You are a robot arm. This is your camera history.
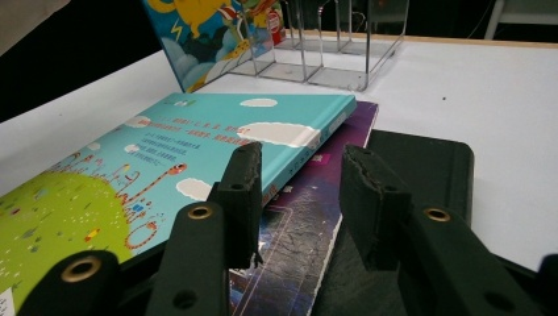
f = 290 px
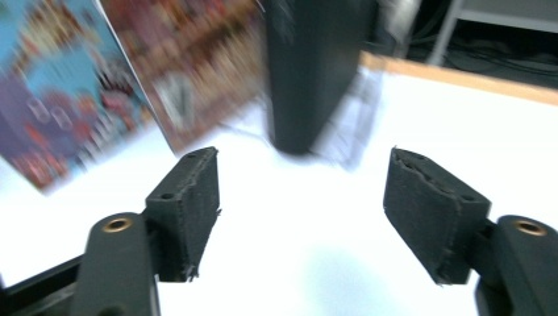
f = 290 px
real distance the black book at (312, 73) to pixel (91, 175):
205 mm
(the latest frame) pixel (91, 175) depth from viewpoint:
245 mm
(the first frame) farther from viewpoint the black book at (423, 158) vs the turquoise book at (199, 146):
the turquoise book
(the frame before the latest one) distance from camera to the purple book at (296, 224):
148 mm
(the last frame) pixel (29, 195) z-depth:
233 mm
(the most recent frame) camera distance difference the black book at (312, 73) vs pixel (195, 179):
106 mm
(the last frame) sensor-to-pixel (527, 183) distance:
216 mm
